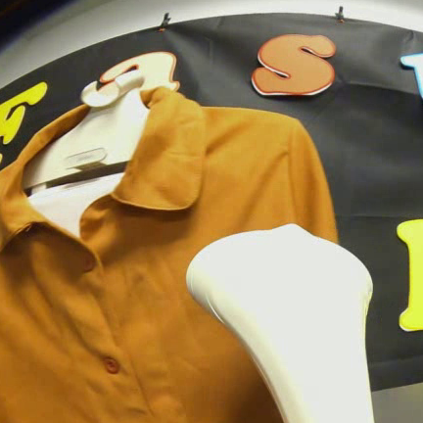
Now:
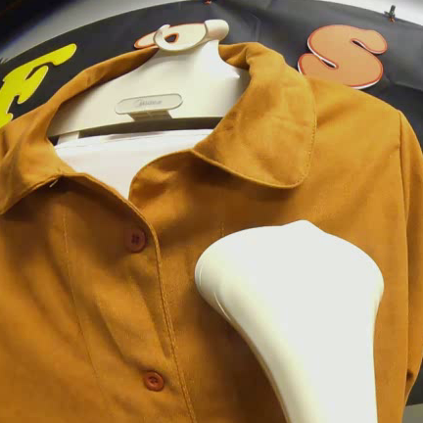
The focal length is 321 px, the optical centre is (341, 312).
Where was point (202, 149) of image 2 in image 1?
[117, 191]
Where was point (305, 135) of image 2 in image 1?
[195, 163]
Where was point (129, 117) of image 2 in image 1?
[76, 169]
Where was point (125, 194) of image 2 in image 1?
[76, 231]
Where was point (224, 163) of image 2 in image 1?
[131, 200]
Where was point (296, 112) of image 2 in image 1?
[189, 145]
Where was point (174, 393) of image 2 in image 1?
[126, 374]
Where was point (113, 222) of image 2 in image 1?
[72, 251]
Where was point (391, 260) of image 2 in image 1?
hidden
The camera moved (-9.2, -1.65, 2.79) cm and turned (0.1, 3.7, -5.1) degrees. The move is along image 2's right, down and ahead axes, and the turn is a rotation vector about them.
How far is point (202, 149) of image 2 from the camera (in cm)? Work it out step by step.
Match in image 1: (117, 191)
Lens distortion: too large to triangulate
Depth by eye ≈ 13.6 cm
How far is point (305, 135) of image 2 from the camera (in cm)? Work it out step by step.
Match in image 1: (195, 163)
Lens distortion: too large to triangulate
Depth by eye ≈ 17.1 cm
